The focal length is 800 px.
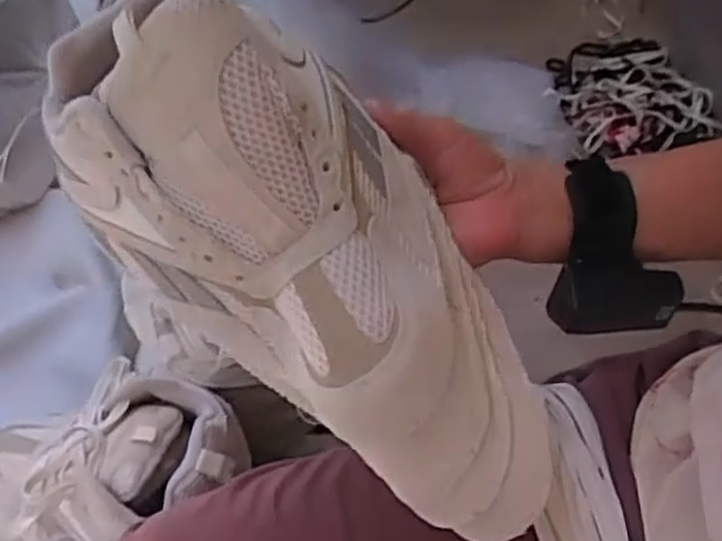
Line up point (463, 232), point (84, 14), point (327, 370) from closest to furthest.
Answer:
point (327, 370) → point (463, 232) → point (84, 14)

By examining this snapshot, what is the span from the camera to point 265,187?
1.016 ft

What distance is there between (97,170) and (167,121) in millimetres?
53

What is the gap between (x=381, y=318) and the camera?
31.0 centimetres

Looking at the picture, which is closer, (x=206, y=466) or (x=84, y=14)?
(x=206, y=466)

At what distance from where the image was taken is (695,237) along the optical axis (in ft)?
1.446

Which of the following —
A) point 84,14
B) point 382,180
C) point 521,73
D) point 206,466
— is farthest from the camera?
point 84,14

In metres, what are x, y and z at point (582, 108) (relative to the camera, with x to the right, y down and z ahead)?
(0.341, -0.250, 1.195)

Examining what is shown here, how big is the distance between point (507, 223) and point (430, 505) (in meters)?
0.157

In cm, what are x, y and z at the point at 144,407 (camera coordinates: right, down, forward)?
(-15.9, 10.1, 61.5)

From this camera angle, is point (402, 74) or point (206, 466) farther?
point (402, 74)

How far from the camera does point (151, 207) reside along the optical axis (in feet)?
1.072

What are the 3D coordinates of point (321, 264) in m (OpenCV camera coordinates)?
(-0.015, -0.002, 0.314)

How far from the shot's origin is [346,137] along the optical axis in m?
0.335

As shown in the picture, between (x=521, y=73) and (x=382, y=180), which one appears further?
(x=521, y=73)

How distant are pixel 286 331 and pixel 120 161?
94 millimetres

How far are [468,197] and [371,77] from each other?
771 millimetres

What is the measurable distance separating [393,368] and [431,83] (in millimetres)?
926

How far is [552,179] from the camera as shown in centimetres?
43.7

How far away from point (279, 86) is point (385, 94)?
903 mm

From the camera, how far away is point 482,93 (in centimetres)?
113.5

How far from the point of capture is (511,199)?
0.429 meters

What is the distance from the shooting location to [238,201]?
31.3cm
